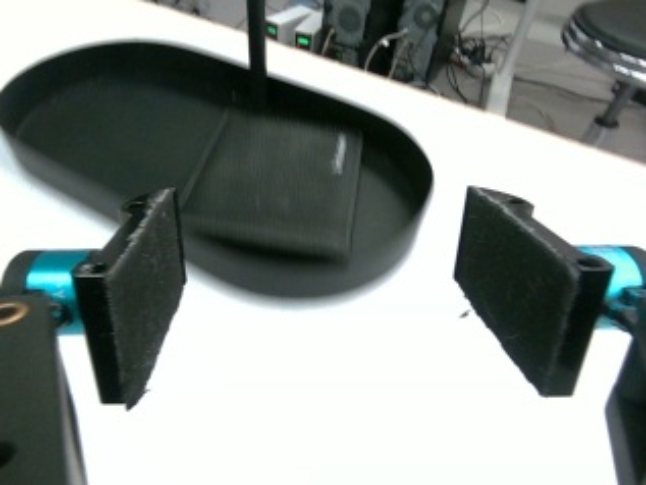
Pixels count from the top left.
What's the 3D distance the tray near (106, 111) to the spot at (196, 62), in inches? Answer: The distance separating the tray near (106, 111) and the spot at (196, 62) is roughly 3.1 inches.
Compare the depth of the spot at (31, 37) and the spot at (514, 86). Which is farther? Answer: Of the two, the spot at (31, 37) and the spot at (514, 86), the farther is the spot at (514, 86).
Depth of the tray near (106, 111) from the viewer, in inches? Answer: The camera's distance to the tray near (106, 111) comes out to 12.5 inches.
